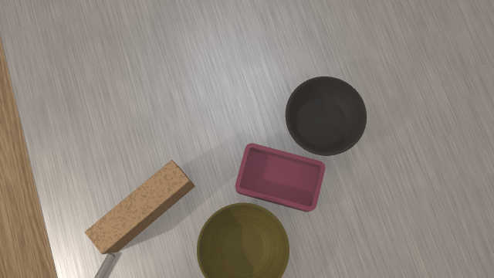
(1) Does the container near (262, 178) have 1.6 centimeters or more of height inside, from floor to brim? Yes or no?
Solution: yes
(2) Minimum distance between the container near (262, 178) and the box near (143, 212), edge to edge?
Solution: ~5.2 centimeters
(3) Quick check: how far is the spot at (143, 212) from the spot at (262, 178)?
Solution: ~15.8 centimeters
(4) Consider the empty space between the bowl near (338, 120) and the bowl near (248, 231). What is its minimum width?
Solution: ~8.7 centimeters
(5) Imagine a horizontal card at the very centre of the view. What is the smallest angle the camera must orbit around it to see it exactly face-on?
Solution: ~11°
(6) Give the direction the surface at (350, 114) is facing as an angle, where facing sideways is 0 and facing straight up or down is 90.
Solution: ~35°
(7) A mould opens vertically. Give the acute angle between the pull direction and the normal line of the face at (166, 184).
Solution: ~0°
